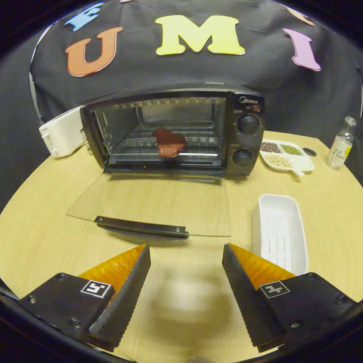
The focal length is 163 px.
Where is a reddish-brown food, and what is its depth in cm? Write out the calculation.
Pixel: (168, 142)
Edge pixels: (157, 145), (184, 137)
Size in the image = √((184 - 157)² + (145 - 137)²) = 28 px
Real size ≈ 6.0 cm
Depth = focal length · real size / size in the image = 163 · 6.0 / 28 = 34.9 cm
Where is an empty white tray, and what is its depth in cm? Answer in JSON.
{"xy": [279, 232], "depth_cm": 21.3}
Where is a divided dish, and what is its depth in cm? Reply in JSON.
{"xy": [286, 155], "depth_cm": 38.0}
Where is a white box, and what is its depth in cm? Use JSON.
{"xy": [62, 133], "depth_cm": 40.1}
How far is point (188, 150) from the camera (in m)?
0.339
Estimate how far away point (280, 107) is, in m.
0.562
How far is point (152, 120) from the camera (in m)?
0.479
